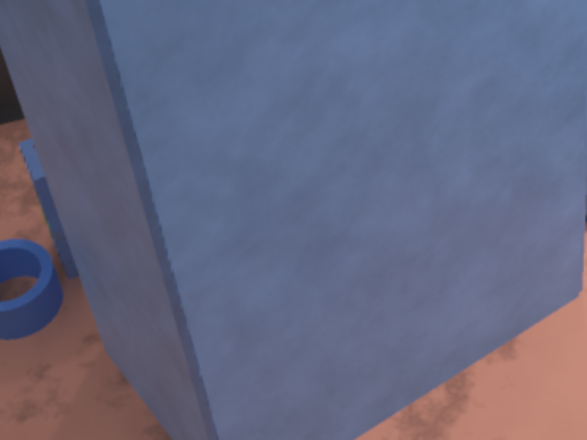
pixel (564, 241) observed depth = 1.42 meters
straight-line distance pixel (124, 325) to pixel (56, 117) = 0.26 meters
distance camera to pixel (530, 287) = 1.44 meters
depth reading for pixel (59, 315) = 1.57 meters
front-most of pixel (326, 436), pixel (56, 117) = pixel (56, 117)
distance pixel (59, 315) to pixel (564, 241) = 0.54 meters
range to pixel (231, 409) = 1.27 meters
